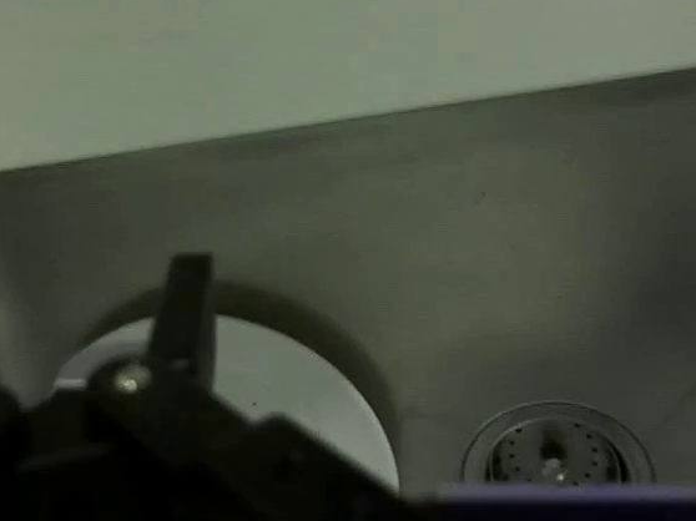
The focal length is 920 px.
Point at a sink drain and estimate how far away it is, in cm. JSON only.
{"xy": [558, 445], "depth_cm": 56.1}
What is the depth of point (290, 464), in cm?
9.2
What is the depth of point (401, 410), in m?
0.565
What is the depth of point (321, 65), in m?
0.349
